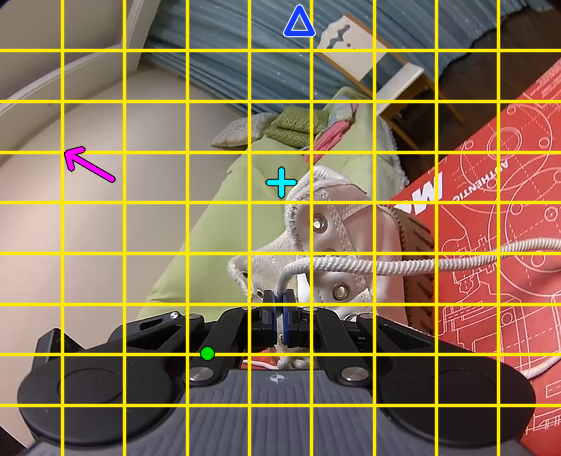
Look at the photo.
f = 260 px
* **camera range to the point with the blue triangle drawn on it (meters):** 1.60
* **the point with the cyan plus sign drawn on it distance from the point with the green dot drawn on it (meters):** 1.64
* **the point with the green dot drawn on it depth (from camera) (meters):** 0.07
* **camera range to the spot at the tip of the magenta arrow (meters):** 1.31
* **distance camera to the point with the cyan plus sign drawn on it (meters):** 1.66
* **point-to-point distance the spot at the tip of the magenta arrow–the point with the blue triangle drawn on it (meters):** 2.06
